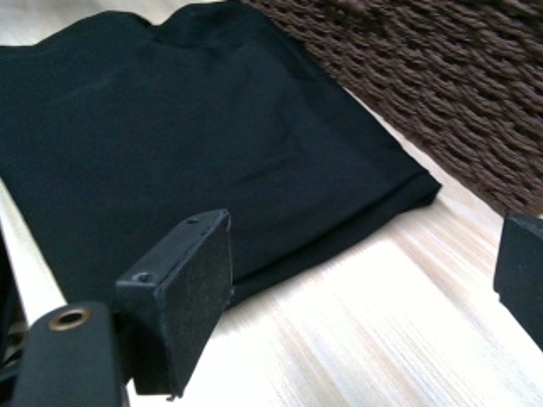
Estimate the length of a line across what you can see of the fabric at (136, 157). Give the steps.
Physical span ≈ 20.0 cm
Endpoints: (26, 218), (311, 63)
Span in the image = √((311 − 26)² + (218 − 63)²) = 324 px
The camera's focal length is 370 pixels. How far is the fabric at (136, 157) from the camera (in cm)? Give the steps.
Depth = focal length × physical span / span in the image = 370 × 20.0 / 324 = 22.8 cm
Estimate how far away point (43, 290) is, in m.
0.191
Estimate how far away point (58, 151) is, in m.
0.211
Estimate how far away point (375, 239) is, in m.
0.211
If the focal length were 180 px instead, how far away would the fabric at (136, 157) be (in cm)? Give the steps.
Depth = focal length × physical span / span in the image = 180 × 20.0 / 324 = 11.1 cm
